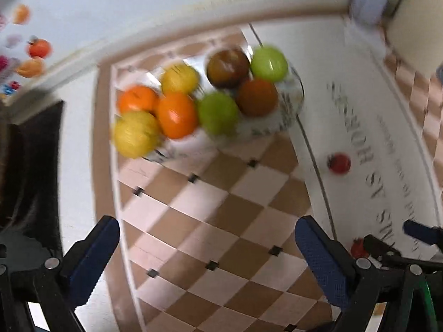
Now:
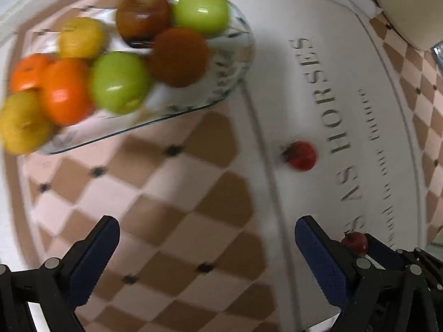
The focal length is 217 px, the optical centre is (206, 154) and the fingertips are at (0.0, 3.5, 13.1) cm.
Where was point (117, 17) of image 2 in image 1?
[208, 67]
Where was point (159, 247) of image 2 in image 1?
[240, 236]
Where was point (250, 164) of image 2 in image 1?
[305, 171]
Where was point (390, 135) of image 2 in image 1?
[404, 148]
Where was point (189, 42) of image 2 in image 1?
[267, 89]
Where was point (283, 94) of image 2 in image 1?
[324, 121]
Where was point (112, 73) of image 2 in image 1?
[216, 106]
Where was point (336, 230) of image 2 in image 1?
[370, 220]
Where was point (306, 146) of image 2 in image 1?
[343, 156]
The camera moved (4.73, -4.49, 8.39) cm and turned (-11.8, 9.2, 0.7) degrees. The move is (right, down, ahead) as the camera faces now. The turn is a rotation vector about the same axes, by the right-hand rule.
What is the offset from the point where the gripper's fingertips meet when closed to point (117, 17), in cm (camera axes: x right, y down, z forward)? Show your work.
In image 1: (208, 67)
Lens distortion: too large to triangulate
Depth ≈ 16.6 cm
Right of the camera ≈ -8.6 cm
Down from the camera ≈ -13.2 cm
From the fingertips = (right, down, depth) - fingertips = (-8.6, -13.2, 16.6) - (0.0, 3.5, 13.1) = (-8.6, -16.7, 3.5) cm
Between the fingers? no
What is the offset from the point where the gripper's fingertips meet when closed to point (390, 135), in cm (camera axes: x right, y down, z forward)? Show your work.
In image 1: (404, 148)
Lens distortion: too large to triangulate
Depth ≈ 20.5 cm
Right of the camera ≈ 24.0 cm
Down from the camera ≈ -2.4 cm
From the fingertips = (right, down, depth) - fingertips = (24.0, -2.4, 20.5) - (0.0, 3.5, 13.1) = (24.0, -5.9, 7.4) cm
Between the fingers? no
